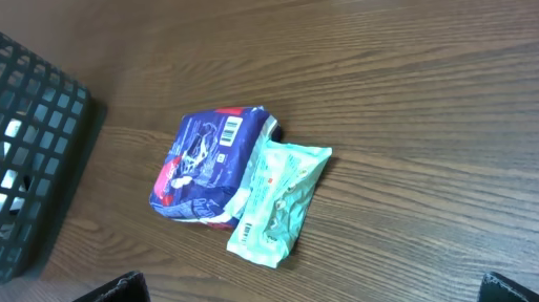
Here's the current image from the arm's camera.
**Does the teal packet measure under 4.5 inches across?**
yes

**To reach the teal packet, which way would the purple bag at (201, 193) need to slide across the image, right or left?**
right

